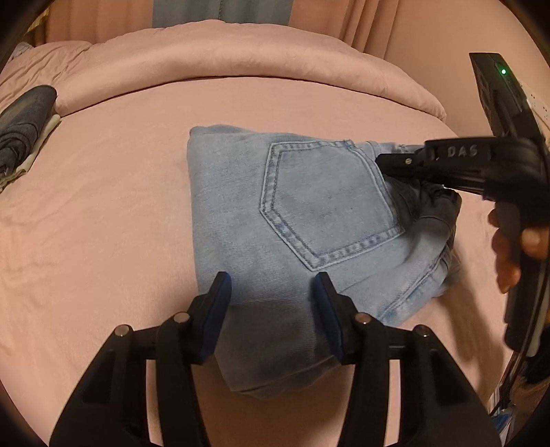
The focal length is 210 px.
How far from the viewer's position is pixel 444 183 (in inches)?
5.49

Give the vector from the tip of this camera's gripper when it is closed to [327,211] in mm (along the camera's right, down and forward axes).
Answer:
(34, -43, 6)

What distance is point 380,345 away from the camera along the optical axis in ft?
0.179

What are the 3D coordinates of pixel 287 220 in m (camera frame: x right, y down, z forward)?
(0.006, -0.003, 0.128)

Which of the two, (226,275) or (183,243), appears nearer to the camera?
(226,275)

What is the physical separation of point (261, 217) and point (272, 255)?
0.026m

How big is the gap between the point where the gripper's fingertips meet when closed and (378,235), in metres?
0.077

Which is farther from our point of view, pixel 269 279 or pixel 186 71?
pixel 186 71

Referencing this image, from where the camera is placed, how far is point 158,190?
0.509 ft

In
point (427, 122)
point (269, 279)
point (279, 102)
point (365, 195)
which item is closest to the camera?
point (269, 279)

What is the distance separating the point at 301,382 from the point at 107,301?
0.127 meters

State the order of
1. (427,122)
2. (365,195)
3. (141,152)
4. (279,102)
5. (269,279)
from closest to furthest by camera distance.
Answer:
(269,279)
(365,195)
(141,152)
(279,102)
(427,122)

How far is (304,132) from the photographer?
0.241 m

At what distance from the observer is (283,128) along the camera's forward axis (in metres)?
0.240

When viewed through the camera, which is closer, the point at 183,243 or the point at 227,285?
the point at 227,285

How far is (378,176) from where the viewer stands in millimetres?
163

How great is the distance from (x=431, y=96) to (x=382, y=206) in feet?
2.399

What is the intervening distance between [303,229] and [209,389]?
4.29 inches

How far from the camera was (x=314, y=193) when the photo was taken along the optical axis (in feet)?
0.467

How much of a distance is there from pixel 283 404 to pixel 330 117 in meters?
0.342

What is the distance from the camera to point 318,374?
0.296 ft

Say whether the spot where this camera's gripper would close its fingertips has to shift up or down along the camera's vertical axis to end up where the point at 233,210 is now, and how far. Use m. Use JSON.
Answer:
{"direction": "up", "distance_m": 0.043}

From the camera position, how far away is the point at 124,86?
0.859 ft

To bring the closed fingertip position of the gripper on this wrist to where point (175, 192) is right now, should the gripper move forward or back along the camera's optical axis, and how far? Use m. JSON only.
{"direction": "forward", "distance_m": 0.026}

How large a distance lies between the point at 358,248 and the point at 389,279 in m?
0.030

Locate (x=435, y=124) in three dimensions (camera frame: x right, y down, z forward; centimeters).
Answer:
(50.5, -31.9, 47.3)

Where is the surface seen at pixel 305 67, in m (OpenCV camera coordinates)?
(0.061, -0.340, 0.362)
